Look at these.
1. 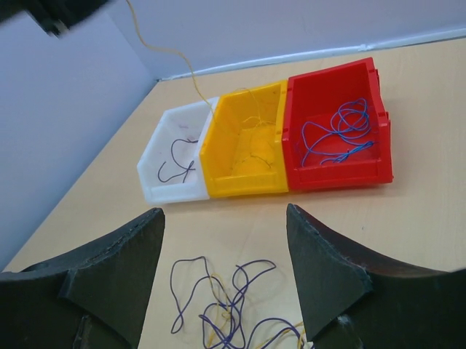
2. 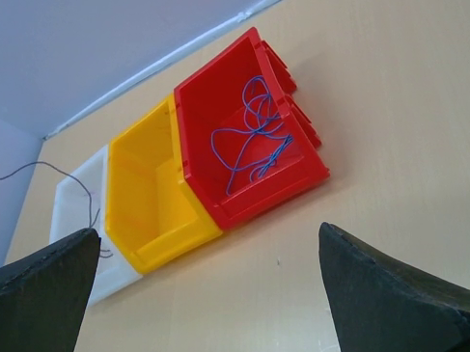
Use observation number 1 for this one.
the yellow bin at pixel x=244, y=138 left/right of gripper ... right
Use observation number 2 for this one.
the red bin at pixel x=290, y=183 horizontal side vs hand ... right
